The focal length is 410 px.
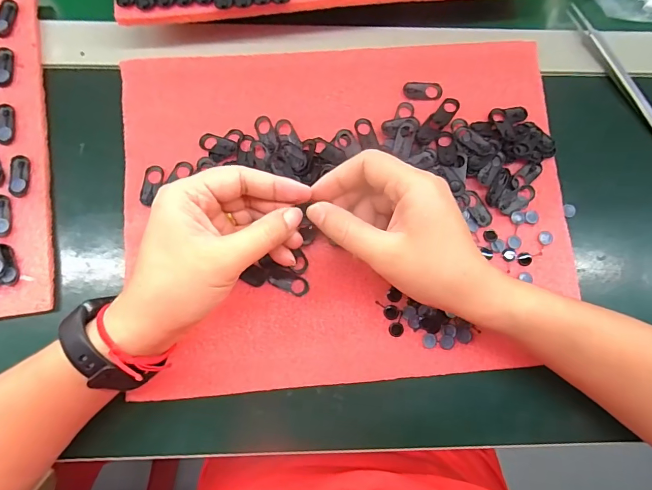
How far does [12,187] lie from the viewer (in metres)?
0.32

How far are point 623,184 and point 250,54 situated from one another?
32.8cm

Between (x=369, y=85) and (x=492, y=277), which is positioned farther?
(x=369, y=85)

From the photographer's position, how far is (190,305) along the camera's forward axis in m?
0.23

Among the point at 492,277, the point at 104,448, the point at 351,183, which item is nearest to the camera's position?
the point at 492,277

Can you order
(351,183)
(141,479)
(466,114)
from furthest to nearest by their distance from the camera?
(141,479) > (466,114) > (351,183)

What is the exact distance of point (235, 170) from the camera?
0.822 ft

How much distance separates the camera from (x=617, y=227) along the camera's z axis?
1.051ft

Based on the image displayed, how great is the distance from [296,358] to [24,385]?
0.526ft

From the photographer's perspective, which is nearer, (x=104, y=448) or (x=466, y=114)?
(x=104, y=448)

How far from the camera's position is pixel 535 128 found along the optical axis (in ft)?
1.06

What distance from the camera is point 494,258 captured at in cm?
30.8

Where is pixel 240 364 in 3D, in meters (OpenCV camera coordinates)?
(-0.061, 0.087, 0.299)

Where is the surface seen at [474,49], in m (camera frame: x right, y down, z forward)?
(0.123, -0.161, 0.332)

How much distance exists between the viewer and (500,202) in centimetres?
31.3

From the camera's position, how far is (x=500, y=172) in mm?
315

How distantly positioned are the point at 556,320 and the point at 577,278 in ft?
0.32

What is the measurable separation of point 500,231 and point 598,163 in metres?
0.11

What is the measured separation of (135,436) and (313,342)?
0.14 m

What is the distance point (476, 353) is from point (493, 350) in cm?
1.3

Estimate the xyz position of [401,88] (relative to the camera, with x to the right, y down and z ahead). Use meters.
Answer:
(0.063, -0.127, 0.332)

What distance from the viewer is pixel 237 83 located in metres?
0.34

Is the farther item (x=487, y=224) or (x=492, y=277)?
(x=487, y=224)
